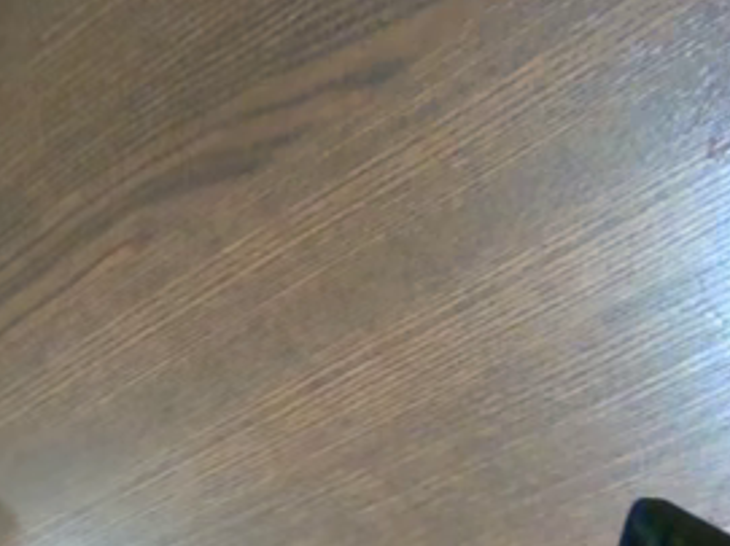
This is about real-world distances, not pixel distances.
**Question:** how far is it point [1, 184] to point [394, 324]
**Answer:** 5.5 in

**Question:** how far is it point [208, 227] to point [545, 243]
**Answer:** 4.1 in

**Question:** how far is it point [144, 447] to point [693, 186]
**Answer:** 7.7 in

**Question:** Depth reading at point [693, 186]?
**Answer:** 10.9 in

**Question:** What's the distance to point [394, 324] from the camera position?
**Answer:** 11.5 in

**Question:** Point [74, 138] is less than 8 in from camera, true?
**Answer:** Nope

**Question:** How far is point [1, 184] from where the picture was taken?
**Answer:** 11.0 in

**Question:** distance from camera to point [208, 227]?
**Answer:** 11.1 in

